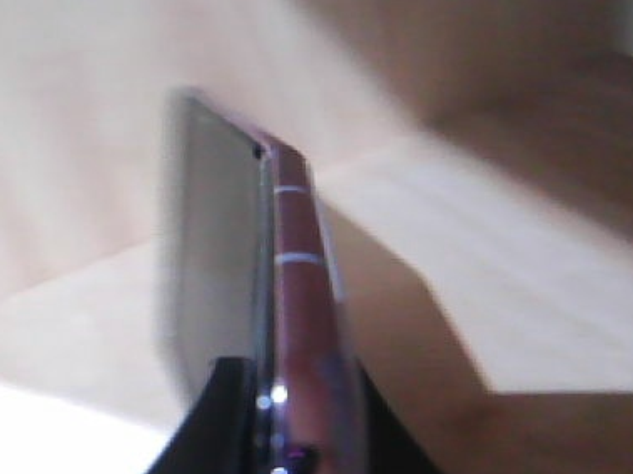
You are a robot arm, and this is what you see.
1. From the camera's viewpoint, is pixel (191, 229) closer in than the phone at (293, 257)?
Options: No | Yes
No
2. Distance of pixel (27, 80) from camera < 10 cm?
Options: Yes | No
No
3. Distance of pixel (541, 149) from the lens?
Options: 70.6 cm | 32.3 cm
32.3 cm
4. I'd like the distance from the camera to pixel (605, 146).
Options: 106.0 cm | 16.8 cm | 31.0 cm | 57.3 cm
31.0 cm
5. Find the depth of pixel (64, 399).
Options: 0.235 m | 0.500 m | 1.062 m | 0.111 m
0.235 m
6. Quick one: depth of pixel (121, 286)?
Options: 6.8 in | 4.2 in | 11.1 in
11.1 in
